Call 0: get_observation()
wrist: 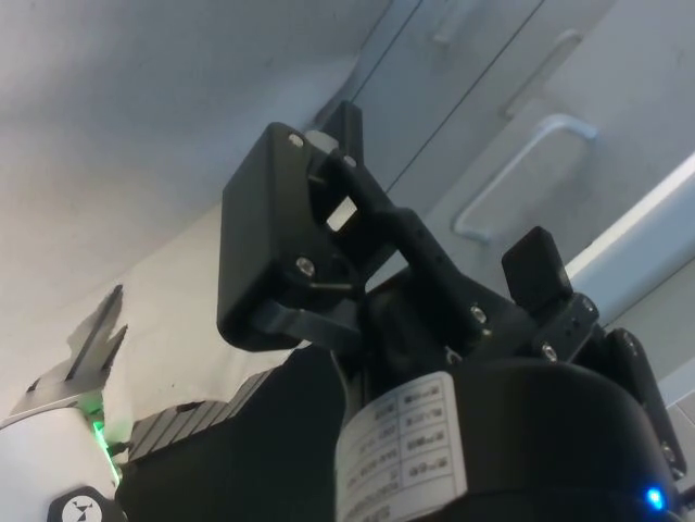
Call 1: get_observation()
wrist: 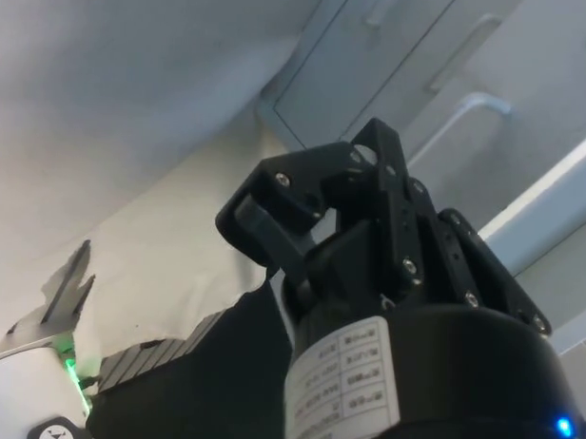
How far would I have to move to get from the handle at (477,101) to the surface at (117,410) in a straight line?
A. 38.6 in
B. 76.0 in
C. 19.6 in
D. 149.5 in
A
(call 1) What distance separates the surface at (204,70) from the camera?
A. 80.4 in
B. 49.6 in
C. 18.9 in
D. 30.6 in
C
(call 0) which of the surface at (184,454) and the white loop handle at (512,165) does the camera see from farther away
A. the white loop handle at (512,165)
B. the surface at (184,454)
B
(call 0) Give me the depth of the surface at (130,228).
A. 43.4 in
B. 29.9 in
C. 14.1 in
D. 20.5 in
D
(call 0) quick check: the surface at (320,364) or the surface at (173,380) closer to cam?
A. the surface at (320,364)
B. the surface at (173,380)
B
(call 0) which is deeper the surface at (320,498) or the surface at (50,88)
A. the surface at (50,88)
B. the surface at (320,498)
B
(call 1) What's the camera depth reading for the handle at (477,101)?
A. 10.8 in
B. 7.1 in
A
